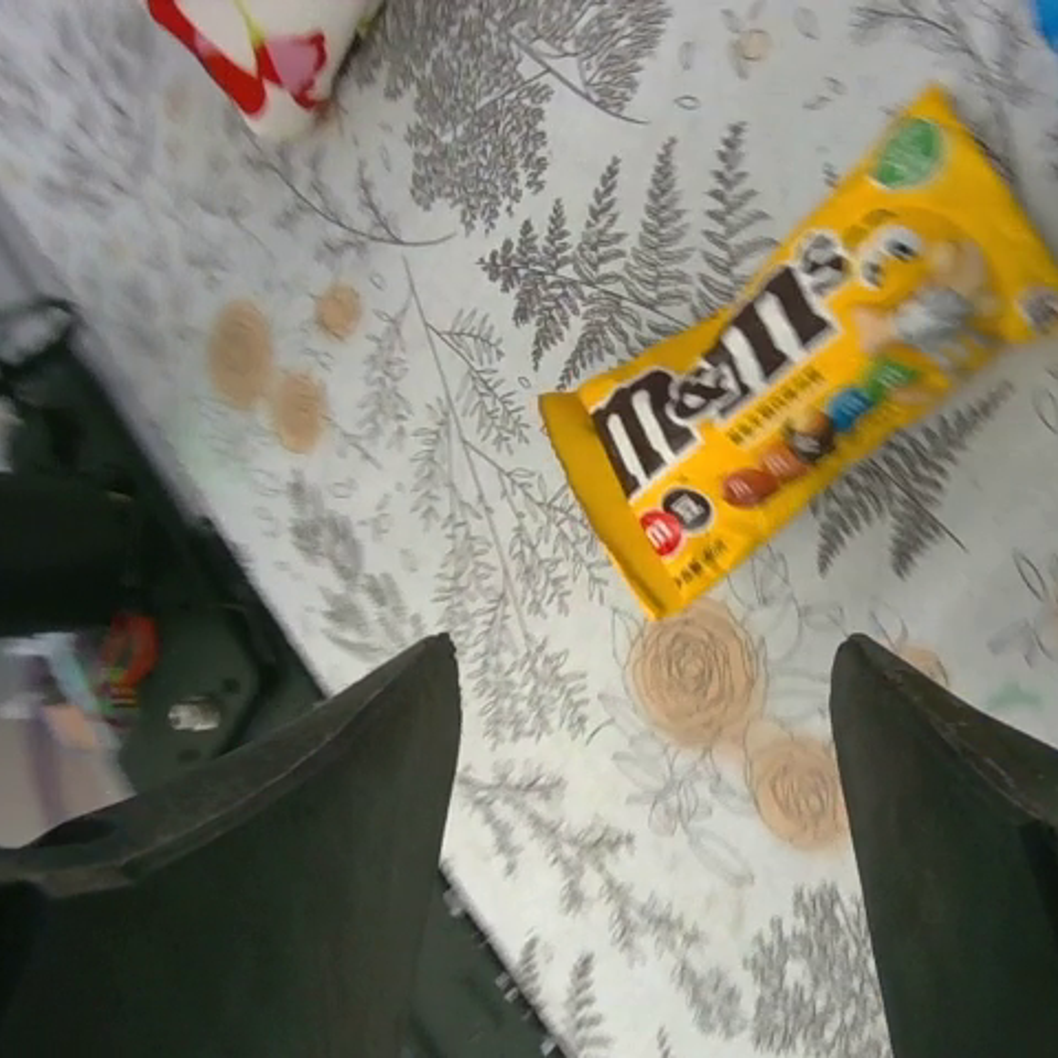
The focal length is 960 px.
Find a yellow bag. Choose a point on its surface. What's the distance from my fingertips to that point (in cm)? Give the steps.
Where the fingertips would meet: at (643, 657), depth ≈ 14.9 cm
Yellow bag: at (909, 285), depth ≈ 19.2 cm
Ahead = object depth - fingertip depth = 19.2 - 14.9 = 4.3 cm
Right of the fingertips ≈ 5.4 cm
Down from the fingertips ≈ -7.0 cm
Total distance = √(ahead² + right² + down²) = √(4.3² + 5.4² + (-7.0)²) = 9.8 cm
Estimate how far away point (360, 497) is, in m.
0.32
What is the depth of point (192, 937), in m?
0.06
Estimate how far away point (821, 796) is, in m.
0.23
